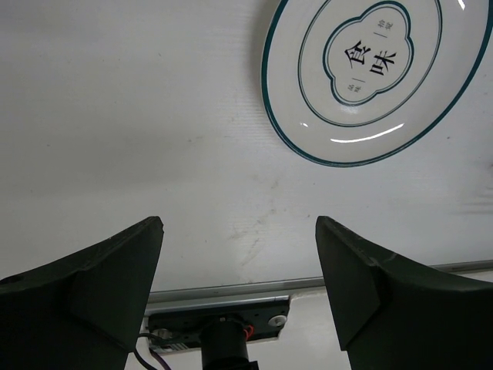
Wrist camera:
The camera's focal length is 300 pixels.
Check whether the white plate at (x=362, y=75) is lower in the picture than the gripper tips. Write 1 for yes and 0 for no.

0

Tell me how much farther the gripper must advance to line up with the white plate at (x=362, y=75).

~5.6 in

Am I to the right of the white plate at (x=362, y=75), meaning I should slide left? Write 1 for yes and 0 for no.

0

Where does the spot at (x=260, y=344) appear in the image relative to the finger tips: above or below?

below

